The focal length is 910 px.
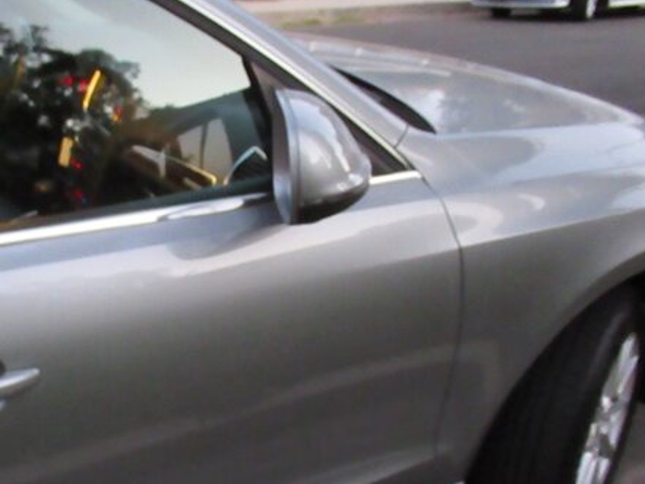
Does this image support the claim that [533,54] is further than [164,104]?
Yes

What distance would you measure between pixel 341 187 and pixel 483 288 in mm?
522

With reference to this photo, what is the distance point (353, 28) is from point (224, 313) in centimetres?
1119

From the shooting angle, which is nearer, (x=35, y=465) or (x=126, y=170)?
(x=35, y=465)

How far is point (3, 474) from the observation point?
59.5 inches

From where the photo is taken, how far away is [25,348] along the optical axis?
1.49 metres

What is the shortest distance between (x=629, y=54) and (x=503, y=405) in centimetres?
967

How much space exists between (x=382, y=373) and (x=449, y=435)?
34cm

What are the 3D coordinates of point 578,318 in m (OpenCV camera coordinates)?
(0.65, 0.20, 2.42)

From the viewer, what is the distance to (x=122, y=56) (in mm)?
1876

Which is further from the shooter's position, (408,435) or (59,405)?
(408,435)

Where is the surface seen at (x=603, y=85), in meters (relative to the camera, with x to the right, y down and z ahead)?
(2.62, -1.46, 8.96)

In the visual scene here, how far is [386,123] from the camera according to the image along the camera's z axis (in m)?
2.12

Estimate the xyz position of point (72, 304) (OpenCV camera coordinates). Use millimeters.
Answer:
(-433, 108, 1548)

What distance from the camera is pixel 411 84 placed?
9.21 feet

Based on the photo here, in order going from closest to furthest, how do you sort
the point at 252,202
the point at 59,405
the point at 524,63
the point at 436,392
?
the point at 59,405 < the point at 252,202 < the point at 436,392 < the point at 524,63

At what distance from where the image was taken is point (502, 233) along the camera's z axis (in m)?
2.15

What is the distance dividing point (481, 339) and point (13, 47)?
1.23m

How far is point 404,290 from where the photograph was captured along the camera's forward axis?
200 centimetres

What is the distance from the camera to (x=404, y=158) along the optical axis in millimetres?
2093

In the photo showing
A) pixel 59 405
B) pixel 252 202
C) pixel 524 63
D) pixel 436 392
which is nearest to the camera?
pixel 59 405

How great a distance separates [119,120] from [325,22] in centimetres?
1146

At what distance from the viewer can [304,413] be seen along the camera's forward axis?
1.93 meters
